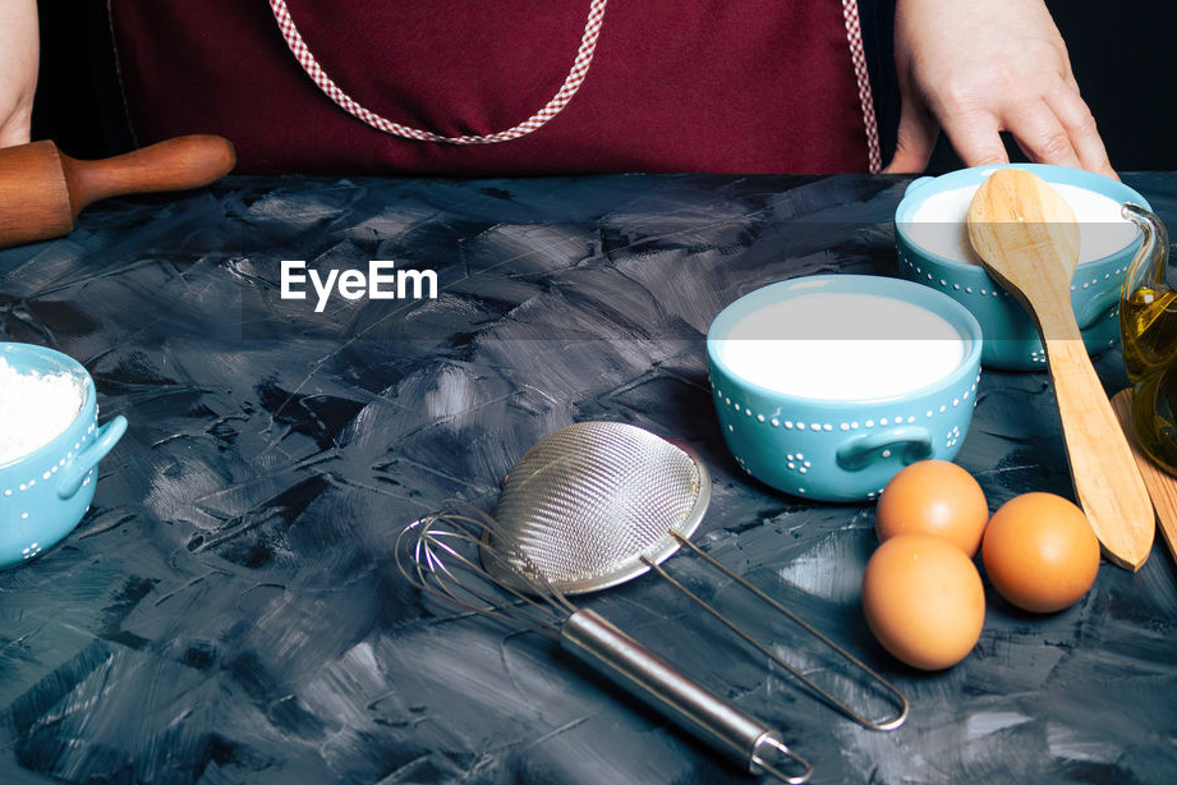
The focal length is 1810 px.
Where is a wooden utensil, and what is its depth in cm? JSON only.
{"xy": [1046, 285], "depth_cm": 83.8}
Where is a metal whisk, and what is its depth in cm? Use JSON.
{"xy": [579, 630], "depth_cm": 69.7}
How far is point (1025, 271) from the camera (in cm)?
84.3
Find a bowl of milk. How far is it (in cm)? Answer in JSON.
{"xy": [842, 380], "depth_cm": 78.5}
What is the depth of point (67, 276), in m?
1.022
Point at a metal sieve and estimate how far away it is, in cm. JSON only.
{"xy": [628, 532], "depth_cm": 75.4}
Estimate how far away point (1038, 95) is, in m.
1.053
